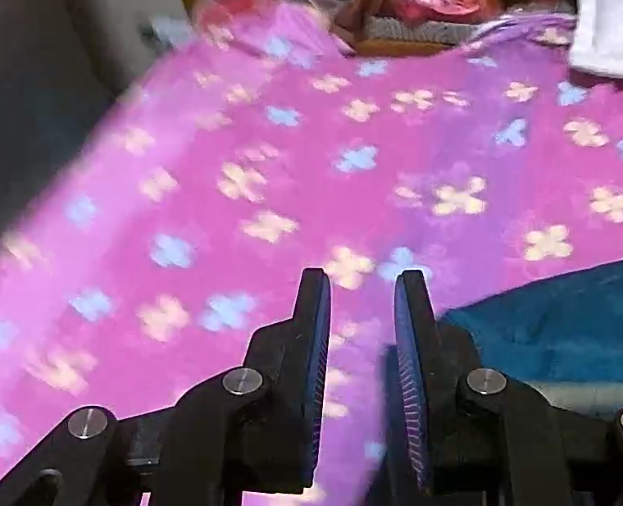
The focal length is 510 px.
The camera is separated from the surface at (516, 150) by 43.6 centimeters.
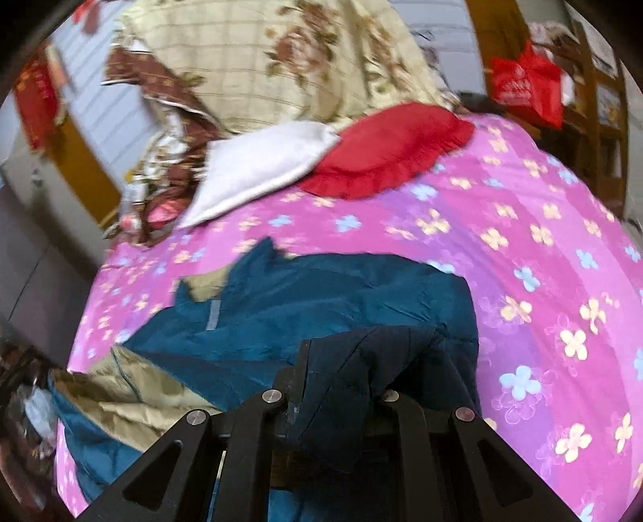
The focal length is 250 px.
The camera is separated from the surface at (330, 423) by 7.0 centimeters.
